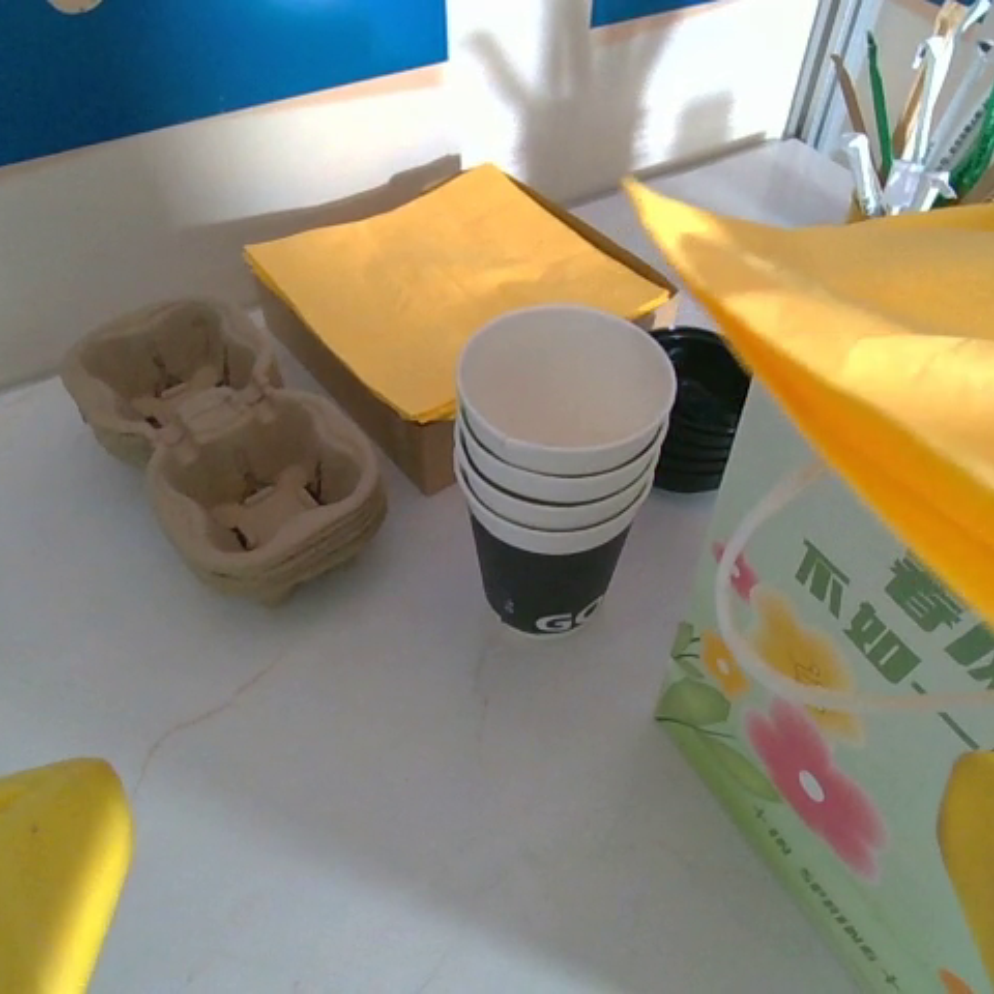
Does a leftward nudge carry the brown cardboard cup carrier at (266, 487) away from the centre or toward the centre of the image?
away from the centre
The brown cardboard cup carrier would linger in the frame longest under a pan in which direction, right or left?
left
